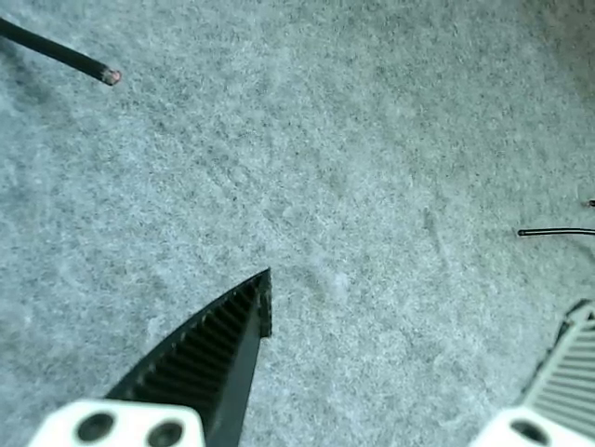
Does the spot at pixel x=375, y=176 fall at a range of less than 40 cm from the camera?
yep
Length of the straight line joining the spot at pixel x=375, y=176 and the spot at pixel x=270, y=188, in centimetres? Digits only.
5.4
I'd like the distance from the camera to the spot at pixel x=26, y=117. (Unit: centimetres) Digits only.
13.7
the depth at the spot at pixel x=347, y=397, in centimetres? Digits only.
18.4
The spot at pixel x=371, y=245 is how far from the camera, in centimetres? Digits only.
19.3
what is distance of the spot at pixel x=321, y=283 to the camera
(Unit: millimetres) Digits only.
181
